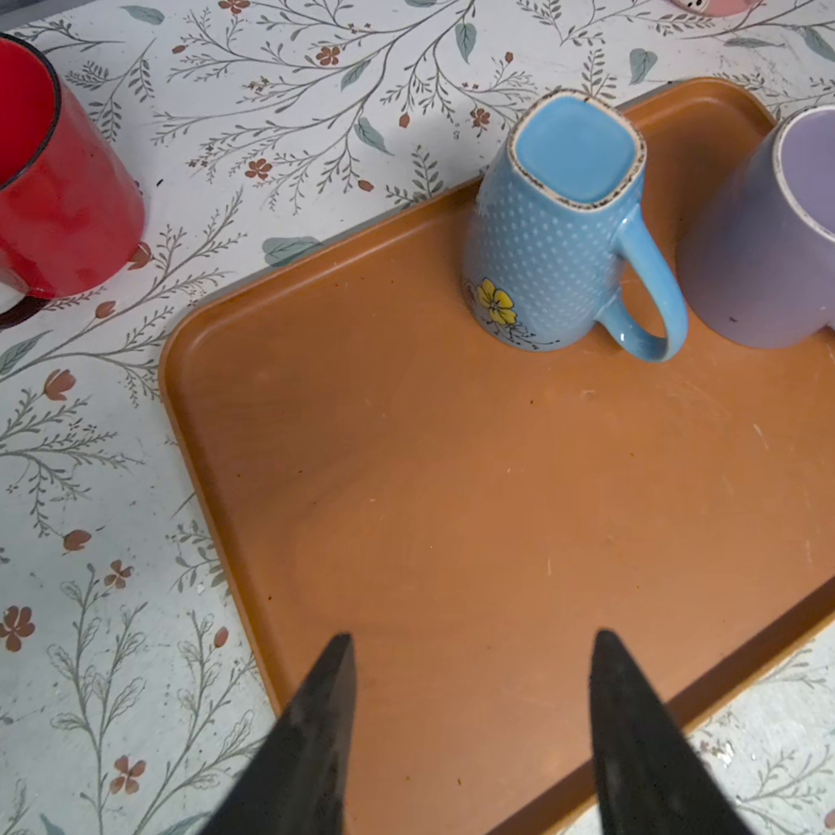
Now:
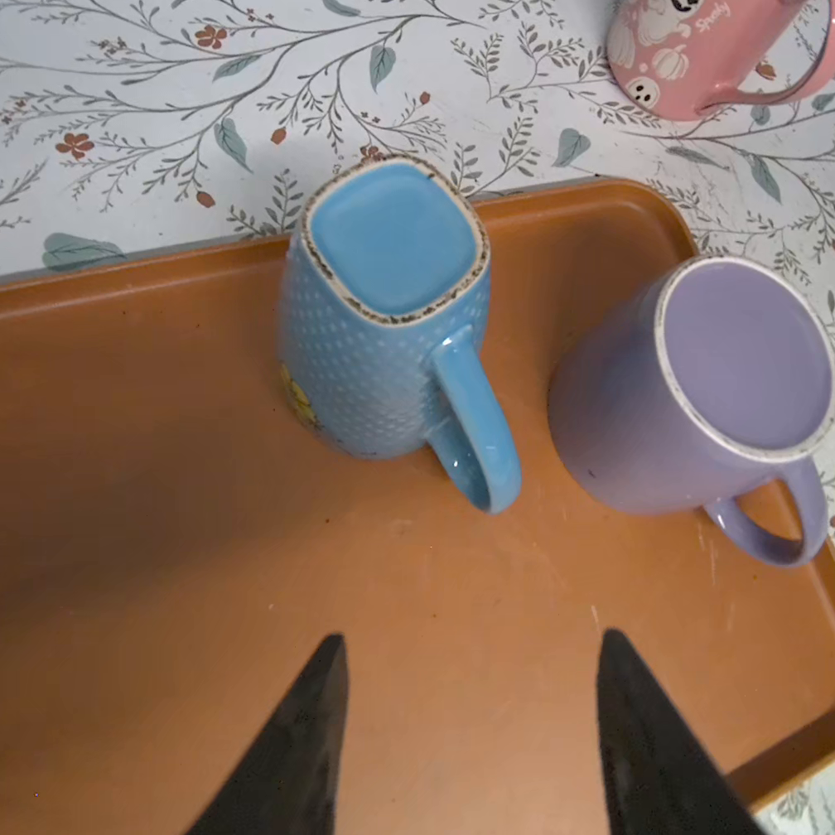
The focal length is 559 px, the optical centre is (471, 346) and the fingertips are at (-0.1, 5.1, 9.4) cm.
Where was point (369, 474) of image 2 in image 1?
[552, 361]
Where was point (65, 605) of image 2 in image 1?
[365, 496]
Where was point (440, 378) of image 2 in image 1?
[623, 251]
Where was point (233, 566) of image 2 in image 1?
[472, 447]
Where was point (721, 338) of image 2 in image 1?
[831, 170]
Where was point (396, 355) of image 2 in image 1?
[594, 236]
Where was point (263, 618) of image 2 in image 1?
[505, 479]
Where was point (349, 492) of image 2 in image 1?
[541, 377]
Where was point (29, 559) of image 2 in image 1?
[330, 470]
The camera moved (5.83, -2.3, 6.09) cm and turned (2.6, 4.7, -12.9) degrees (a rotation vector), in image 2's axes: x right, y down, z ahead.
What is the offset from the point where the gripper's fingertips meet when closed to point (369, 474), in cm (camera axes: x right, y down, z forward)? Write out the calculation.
In image 1: (552, 361)
Lens distortion: small
Corrected for the turn = (552, 361) rotated by (-2.6, -4.7, 12.9) degrees = (498, 399)
Shift in x = 498 - 369 = 129 px
Pixels from centre = 498 - 471 = 27 px
Depth = (focal length * move right - pixels from centre * move ahead) / shift = (559 * 5.83 - 27 * 6.09) / 129 = (3258.97 - 164.43) / 129 = 3094.54 / 129 = 24.0 cm
Right of the camera ≈ -4.4 cm
Down from the camera ≈ 5.1 cm
From the fingertips = (right, down, depth) - fingertips = (-4.4, 5.1, 24.0) - (-0.1, 5.1, 9.4) = (-4.3, 0.0, 14.6) cm
If I closed now, would that point be between the fingertips? no
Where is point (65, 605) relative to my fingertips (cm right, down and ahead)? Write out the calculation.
In image 1: (365, 496)
Lens distortion: small
Corrected for the turn = (365, 496) rotated by (-2.6, -4.7, 12.9) degrees = (280, 493)
Shift in x = 280 - 65 = 215 px
Pixels from centre = 280 - 471 = -191 px
Depth = (focal length * move right - pixels from centre * move ahead) / shift = (559 * 5.83 - (-191) * 6.09) / 215 = (3258.97 - (-1163.19)) / 215 = 4422.16 / 215 = 20.6 cm
Right of the camera ≈ -15.0 cm
Down from the camera ≈ 9.0 cm
From the fingertips = (right, down, depth) - fingertips = (-15.0, 9.0, 20.6) - (-0.1, 5.1, 9.4) = (-14.9, 3.9, 11.2) cm
If I closed now, would that point be between the fingertips? no
